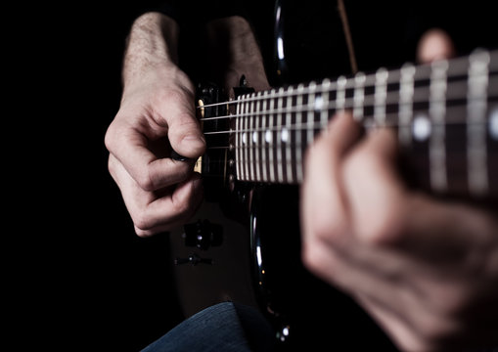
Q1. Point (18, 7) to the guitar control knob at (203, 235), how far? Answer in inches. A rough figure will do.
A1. 10

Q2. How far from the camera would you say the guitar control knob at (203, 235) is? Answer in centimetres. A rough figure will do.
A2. 52

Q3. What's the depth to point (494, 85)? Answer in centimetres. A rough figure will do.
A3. 26

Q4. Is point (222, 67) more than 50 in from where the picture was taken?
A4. No

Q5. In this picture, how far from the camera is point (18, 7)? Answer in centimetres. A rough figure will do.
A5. 55

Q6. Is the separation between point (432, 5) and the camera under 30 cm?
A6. No

